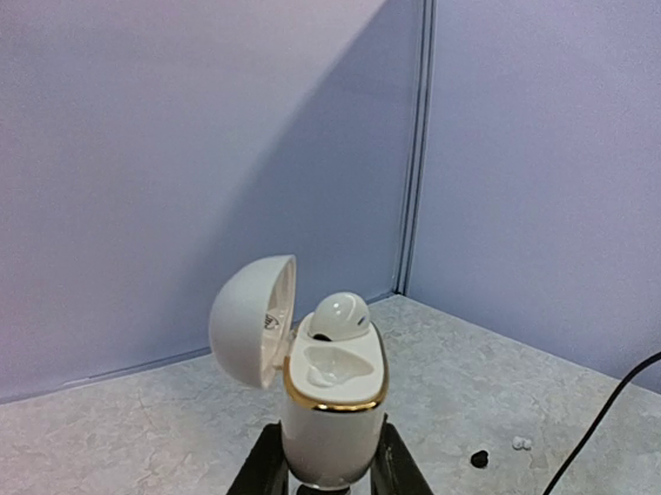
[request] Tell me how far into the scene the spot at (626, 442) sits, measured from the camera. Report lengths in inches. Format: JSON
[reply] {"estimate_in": 17}
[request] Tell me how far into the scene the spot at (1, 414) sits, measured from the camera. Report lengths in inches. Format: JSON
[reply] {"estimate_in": 15}
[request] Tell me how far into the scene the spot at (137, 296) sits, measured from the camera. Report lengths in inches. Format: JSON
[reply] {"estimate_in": 23}
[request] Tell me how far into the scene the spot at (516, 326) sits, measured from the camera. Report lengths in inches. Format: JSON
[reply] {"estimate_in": 33}
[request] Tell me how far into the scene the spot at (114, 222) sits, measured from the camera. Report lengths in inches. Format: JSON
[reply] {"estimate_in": 21}
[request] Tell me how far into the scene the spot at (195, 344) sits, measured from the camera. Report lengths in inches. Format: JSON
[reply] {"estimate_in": 27}
